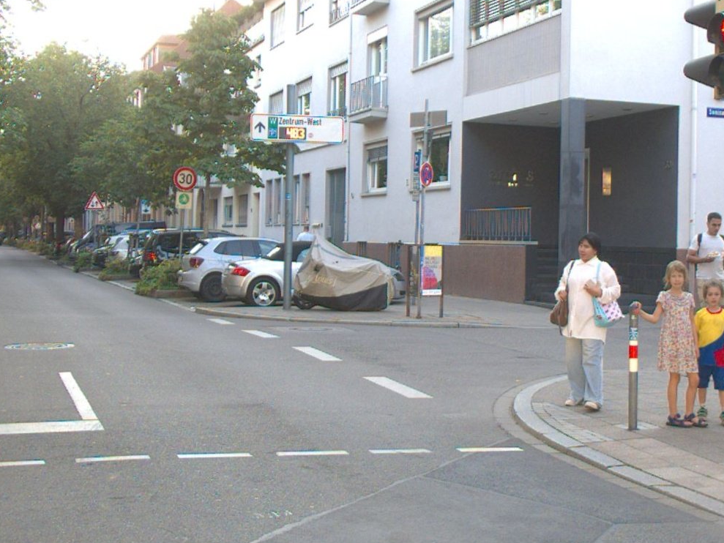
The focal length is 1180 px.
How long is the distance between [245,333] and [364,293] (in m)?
5.45

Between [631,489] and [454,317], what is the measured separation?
540 inches

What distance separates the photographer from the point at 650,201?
2487 cm

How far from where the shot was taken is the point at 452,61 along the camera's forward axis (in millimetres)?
28847

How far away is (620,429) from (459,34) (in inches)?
794

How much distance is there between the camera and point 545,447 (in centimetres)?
887

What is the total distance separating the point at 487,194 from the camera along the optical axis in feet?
93.0

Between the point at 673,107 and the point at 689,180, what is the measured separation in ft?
4.82

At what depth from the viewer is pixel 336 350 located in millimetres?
14955

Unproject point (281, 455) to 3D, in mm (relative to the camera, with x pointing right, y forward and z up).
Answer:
(-563, 8325, -1224)

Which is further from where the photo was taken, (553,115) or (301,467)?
(553,115)

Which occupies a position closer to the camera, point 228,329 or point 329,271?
point 228,329

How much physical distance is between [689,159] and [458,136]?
640 centimetres

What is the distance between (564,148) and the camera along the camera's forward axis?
76.1ft

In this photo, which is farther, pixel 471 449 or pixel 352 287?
pixel 352 287

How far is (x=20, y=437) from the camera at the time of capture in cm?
870

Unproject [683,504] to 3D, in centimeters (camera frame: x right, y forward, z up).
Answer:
(195, 716, -135)

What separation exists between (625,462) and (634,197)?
17.9 m

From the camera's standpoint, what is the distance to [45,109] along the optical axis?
6262 cm

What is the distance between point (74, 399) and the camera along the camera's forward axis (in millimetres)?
10452

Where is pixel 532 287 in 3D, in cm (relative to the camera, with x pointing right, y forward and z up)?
(360, 2490, -33)

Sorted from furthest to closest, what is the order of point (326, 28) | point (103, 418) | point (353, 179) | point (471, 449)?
point (326, 28), point (353, 179), point (103, 418), point (471, 449)

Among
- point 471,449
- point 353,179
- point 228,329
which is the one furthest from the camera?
point 353,179
